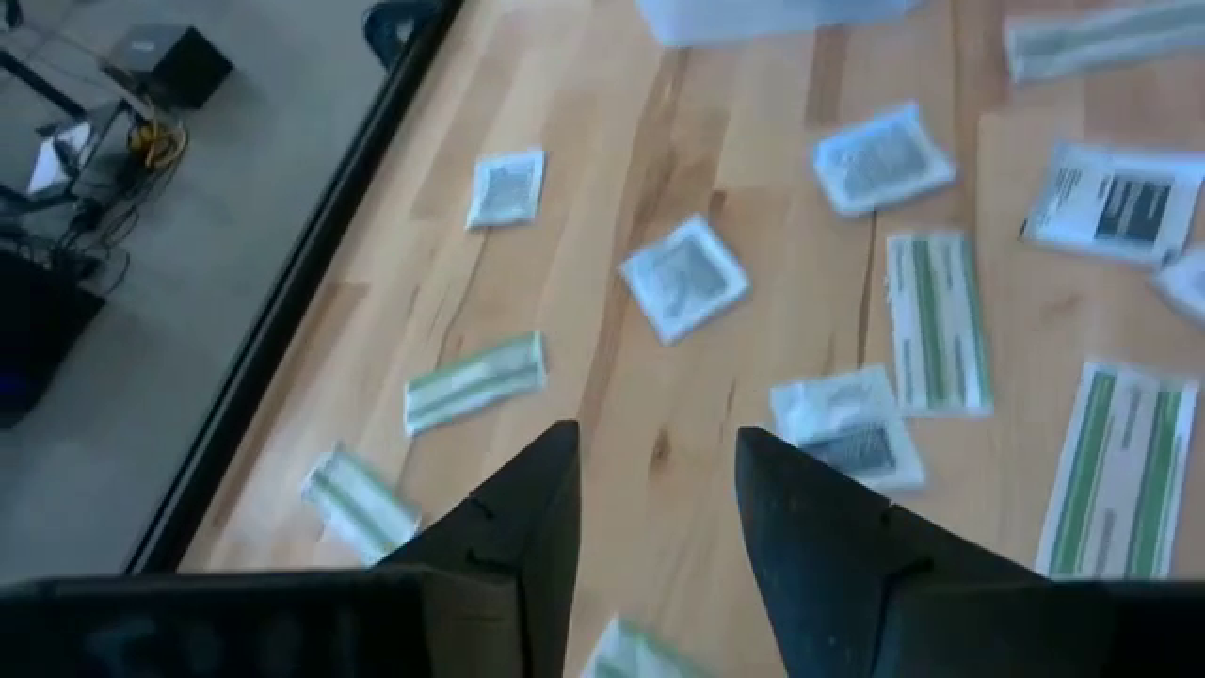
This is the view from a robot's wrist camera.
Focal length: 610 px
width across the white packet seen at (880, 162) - 2.3 in
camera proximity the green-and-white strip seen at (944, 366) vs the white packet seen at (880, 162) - The green-and-white strip
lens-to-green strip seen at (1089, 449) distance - 8.8 in
